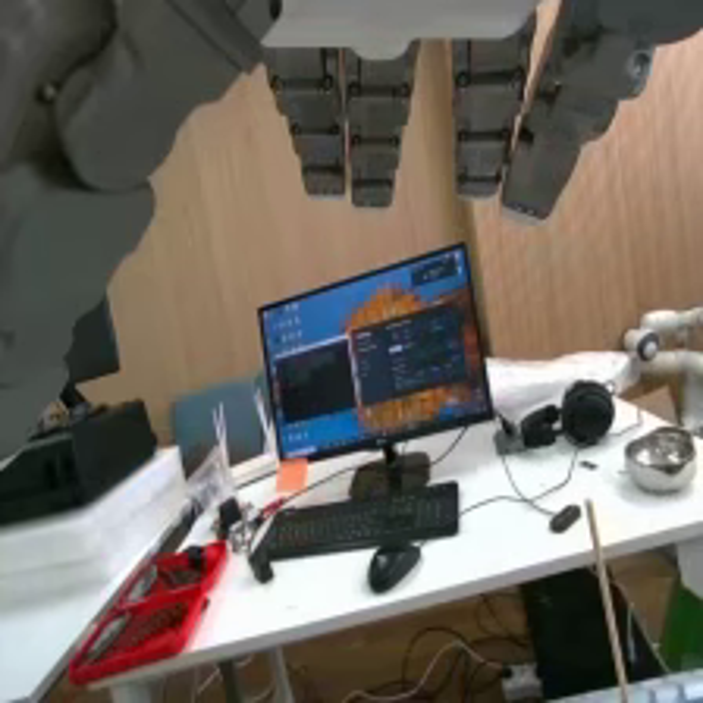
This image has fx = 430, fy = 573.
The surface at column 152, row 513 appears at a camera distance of 47 in.
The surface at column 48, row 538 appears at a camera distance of 39 in.
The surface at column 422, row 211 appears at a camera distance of 106 in.
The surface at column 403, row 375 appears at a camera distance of 41 in.
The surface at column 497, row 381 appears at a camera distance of 42 in.
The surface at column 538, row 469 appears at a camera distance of 37 in.
